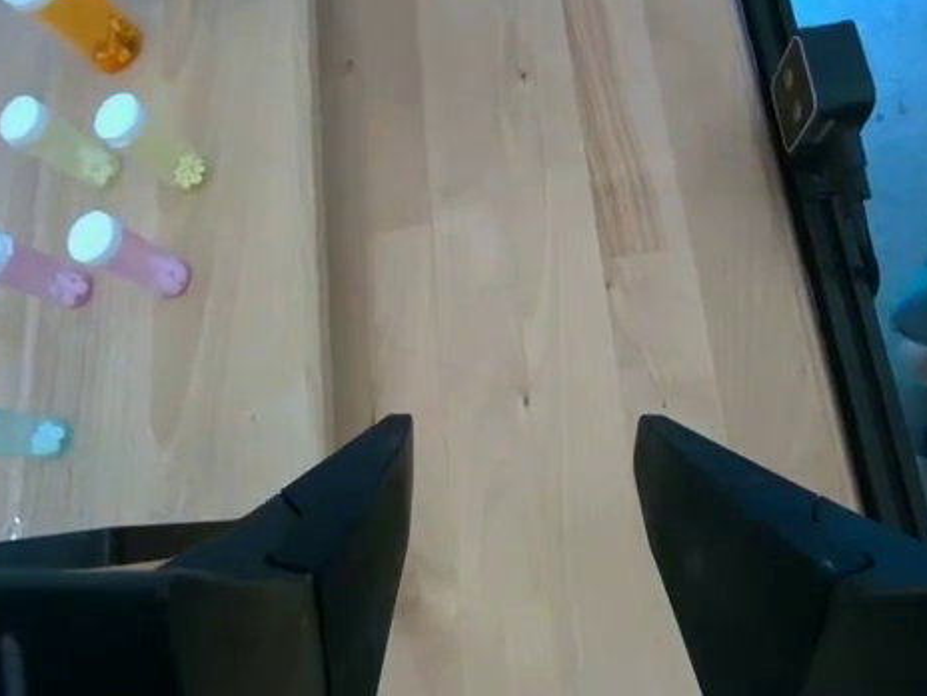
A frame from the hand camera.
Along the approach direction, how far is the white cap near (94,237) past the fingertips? 21.1 centimetres
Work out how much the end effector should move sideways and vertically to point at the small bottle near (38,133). left 24.0 centimetres and up 4.3 centimetres
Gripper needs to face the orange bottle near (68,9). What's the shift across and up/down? left 24.3 centimetres and up 11.1 centimetres
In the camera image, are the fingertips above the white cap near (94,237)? nope
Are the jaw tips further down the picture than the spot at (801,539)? nope
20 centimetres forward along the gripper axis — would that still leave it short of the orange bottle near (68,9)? yep
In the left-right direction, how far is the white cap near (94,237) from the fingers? left 18.9 centimetres
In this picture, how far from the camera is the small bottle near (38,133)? 34.5 centimetres
